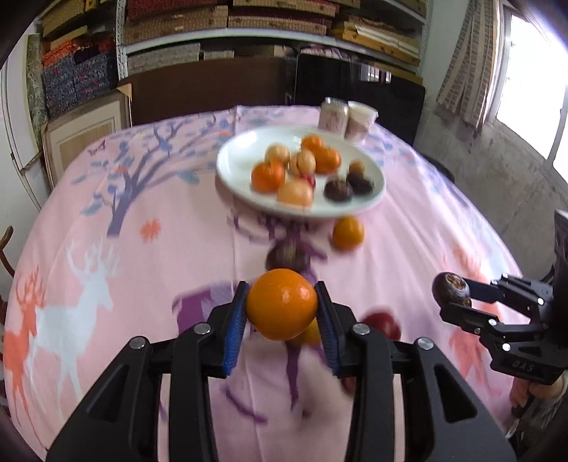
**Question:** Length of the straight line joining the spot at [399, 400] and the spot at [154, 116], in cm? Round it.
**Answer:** 129

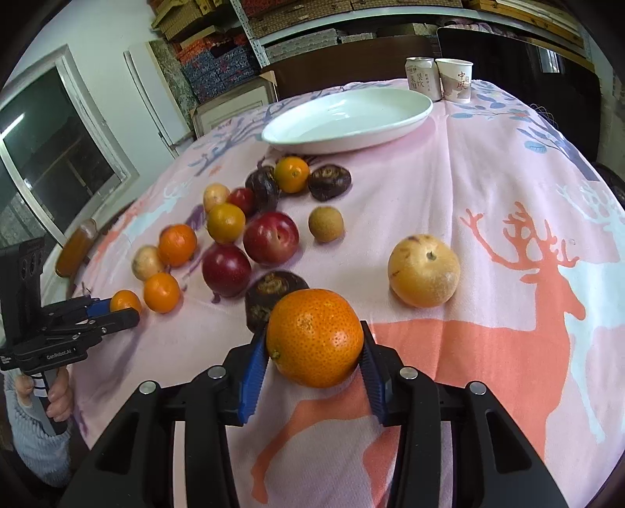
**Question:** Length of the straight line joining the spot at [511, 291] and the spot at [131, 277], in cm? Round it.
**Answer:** 39

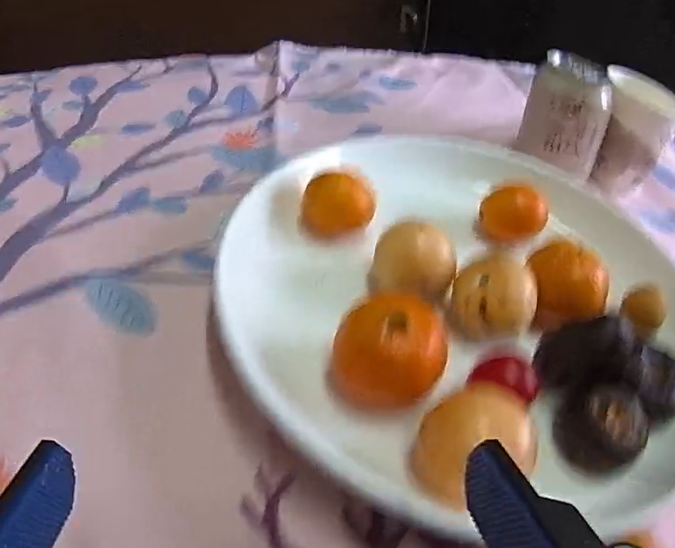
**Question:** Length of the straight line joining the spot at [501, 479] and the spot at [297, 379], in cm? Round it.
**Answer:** 13

